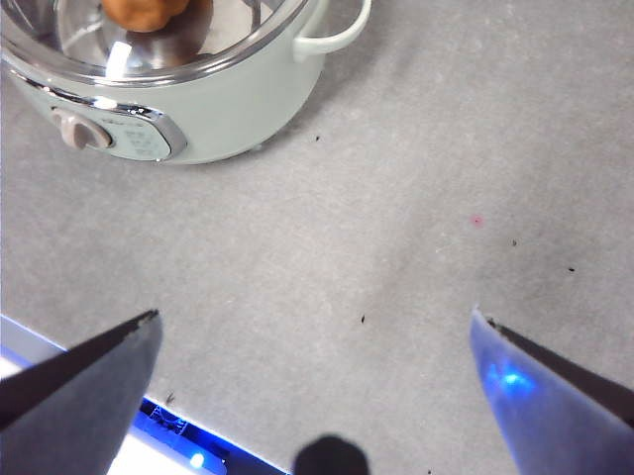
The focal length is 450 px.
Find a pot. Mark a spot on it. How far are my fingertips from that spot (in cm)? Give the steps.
Where the fingertips would meet: at (324, 322), depth ~ 13.4 cm
Pot: at (228, 109), depth ~ 31.1 cm
Forward = object depth - fingertip depth = 31.1 - 13.4 = 17.7 cm
Right of the fingertips ~ -6.7 cm
Down from the fingertips ~ -11.4 cm
Total distance = sqrt(forward**2 + right**2 + down**2) = sqrt(17.7**2 + (-6.7)**2 + (-11.4)**2) = 22.1 cm
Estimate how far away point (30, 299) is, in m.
0.36
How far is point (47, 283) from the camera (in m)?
0.37
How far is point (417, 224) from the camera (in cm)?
39.8
